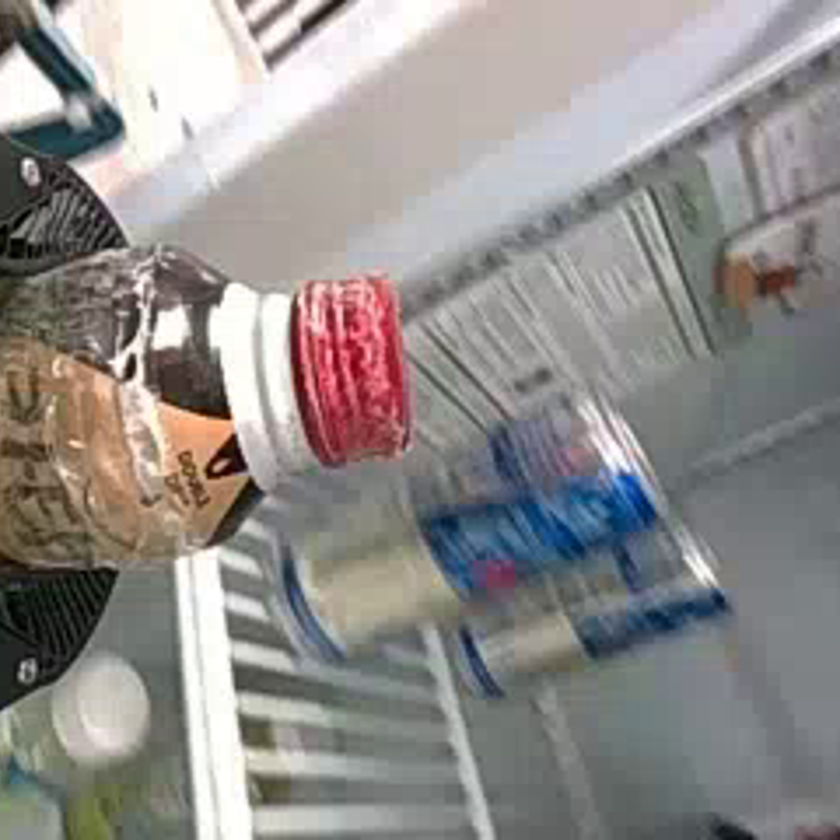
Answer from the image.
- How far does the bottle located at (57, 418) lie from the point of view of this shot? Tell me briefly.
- Looks like 12.0 centimetres.
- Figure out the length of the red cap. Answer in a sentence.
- I make the red cap about 2.8 centimetres.
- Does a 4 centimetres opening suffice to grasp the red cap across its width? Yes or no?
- Yes.
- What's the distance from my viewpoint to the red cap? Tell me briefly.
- Around 11.9 centimetres.
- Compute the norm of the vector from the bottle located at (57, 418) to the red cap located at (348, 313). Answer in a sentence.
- It's about 4.9 centimetres.
